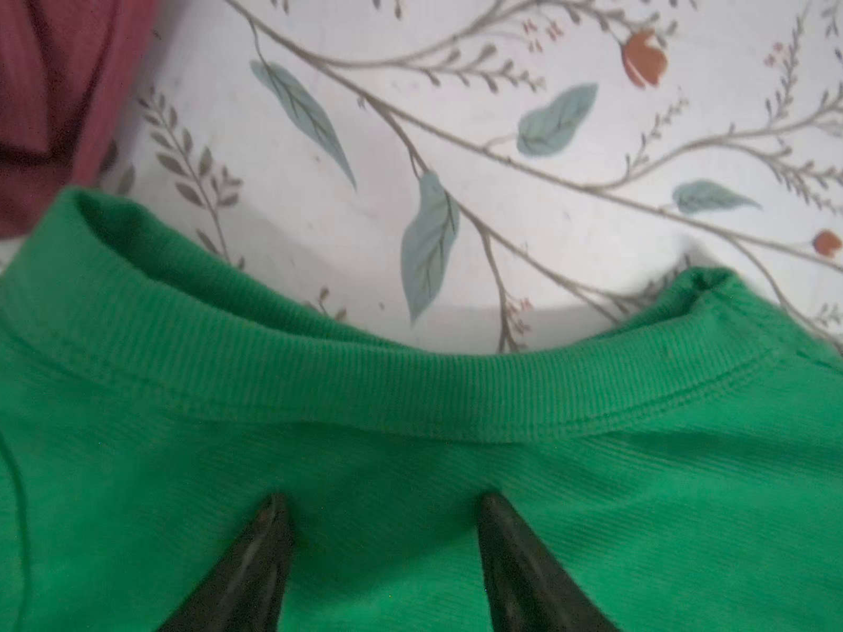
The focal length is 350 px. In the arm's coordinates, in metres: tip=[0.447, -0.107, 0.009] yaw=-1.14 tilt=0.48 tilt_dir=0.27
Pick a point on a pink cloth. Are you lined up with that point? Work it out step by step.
Pink cloth: pixel (23, 69)
Spot straight below the gripper: (384, 502)
Gap right in the picture ≈ -0.078 m
Gap up in the picture ≈ 0.100 m
Picture right, in the arm's axes = (cos(yaw), sin(yaw)) = (cos(-1.14), sin(-1.14)) = (0.418, -0.909)
Picture up, in the arm's axes = (-sin(yaw), cos(yaw)) = (0.909, 0.418)
Move = gap right × picture right + gap up × picture up = -0.078 × (0.418, -0.909) + 0.100 × (0.909, 0.418) = (0.058, 0.113) m
Target = tip + move = (0.447, -0.107) + (0.058, 0.113) = (0.505, 0.006) m
Length of the move = √(0.058² + 0.113²) = 0.127 m
Lined up (within 0.02 m)? 0.127 ≥ 0.02, so no
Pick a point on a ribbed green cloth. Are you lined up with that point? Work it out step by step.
Ribbed green cloth: pixel (708, 464)
Spot straight below the gripper: (384, 502)
Gap right in the picture ≈ 0.093 m
Gap up in the picture ≈ 0.010 m
Picture right, in the arm's axes = (cos(yaw), sin(yaw)) = (cos(-1.14), sin(-1.14)) = (0.418, -0.909)
Picture up, in the arm's axes = (-sin(yaw), cos(yaw)) = (0.909, 0.418)
Move = gap right × picture right + gap up × picture up = 0.093 × (0.418, -0.909) + 0.010 × (0.909, 0.418) = (0.048, -0.080) m
Target = tip + move = (0.447, -0.107) + (0.048, -0.080) = (0.495, -0.187) m
Length of the move = √(0.048² + (-0.080)²) = 0.093 m
Lined up (within 0.02 m)? 0.093 ≥ 0.02, so no
